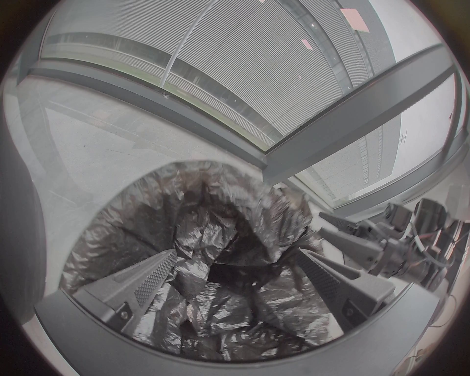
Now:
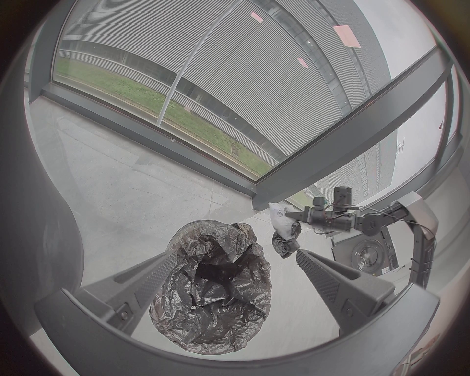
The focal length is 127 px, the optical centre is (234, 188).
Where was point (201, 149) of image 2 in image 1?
[201, 108]
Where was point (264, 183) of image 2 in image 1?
[273, 155]
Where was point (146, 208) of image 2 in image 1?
[126, 175]
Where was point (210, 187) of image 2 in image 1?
[212, 154]
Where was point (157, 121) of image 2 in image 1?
[148, 75]
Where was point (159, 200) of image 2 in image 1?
[144, 166]
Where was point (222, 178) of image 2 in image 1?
[227, 143]
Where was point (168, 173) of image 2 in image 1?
[158, 134]
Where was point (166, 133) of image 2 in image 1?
[158, 89]
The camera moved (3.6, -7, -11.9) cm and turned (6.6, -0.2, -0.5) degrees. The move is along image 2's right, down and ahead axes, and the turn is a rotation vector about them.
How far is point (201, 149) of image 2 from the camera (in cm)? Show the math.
In image 1: (201, 108)
Lens distortion: too large to triangulate
Depth ≈ 58.3 cm
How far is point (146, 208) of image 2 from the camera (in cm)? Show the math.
In image 1: (126, 175)
Lens distortion: too large to triangulate
Depth ≈ 36.3 cm
